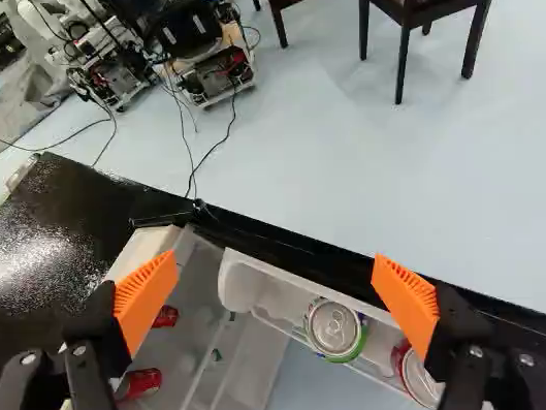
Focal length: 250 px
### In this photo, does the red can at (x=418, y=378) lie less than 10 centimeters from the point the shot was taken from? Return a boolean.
False

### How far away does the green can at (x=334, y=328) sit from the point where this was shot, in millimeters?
242 millimeters

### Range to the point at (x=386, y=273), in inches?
6.4 inches

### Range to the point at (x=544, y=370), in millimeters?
90 millimeters

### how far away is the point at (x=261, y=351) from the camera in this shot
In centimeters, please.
81.4 centimeters

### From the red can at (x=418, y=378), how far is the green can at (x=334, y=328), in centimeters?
9.2 centimeters

